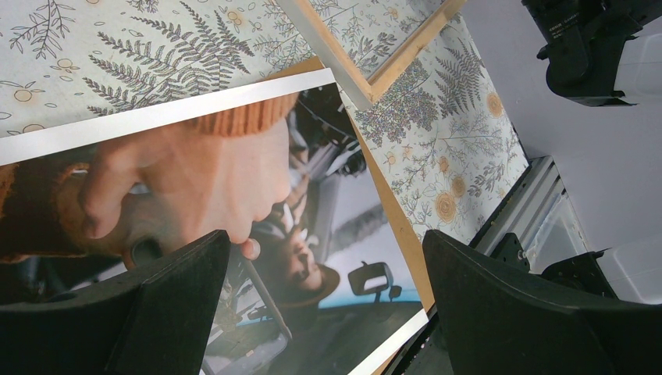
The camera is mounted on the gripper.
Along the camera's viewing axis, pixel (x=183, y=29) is 279 millimeters out.
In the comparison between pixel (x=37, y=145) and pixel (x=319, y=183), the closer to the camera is pixel (x=37, y=145).
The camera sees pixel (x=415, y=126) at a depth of 423 millimeters.
